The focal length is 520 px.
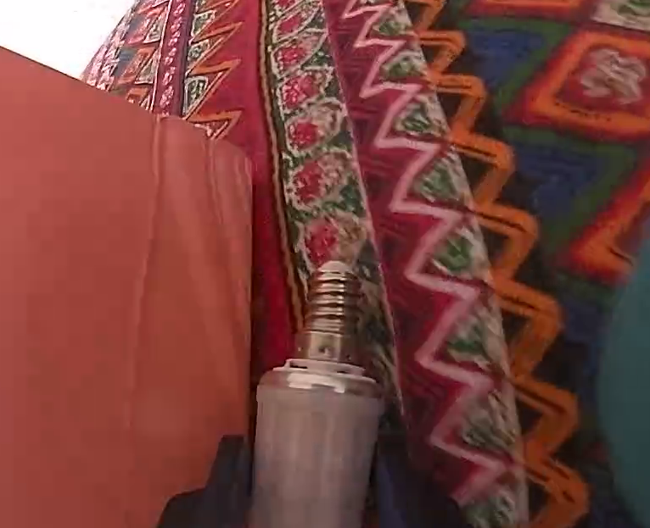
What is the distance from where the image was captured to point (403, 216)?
12.3 cm

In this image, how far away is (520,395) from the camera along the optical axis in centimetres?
9.3

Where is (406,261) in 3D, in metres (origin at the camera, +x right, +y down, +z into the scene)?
(0.019, -0.001, 0.120)

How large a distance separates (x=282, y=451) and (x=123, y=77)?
273 millimetres

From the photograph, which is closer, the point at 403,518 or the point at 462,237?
the point at 403,518

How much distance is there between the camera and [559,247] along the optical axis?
0.313ft

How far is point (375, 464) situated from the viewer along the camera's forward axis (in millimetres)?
104

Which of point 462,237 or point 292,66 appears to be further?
point 292,66

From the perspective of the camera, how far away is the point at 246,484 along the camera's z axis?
0.10m

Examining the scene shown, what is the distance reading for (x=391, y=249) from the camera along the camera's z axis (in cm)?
12.3

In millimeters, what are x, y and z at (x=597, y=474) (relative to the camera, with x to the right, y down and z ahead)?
(49, 36, 78)

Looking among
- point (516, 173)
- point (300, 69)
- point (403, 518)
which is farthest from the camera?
point (300, 69)

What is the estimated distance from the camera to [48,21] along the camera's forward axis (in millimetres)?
470

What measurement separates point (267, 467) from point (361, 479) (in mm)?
20

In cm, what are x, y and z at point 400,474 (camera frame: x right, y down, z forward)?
(1.5, 4.1, 9.5)

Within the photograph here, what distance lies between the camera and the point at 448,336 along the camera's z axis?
0.350ft

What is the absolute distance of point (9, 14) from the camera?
0.45 meters

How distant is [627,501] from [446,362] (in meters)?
0.05

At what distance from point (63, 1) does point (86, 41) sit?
0.06 meters

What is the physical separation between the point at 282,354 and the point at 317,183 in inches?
1.92

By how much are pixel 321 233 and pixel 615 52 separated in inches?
3.47

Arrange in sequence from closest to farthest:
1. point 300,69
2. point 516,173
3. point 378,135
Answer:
point 516,173, point 378,135, point 300,69
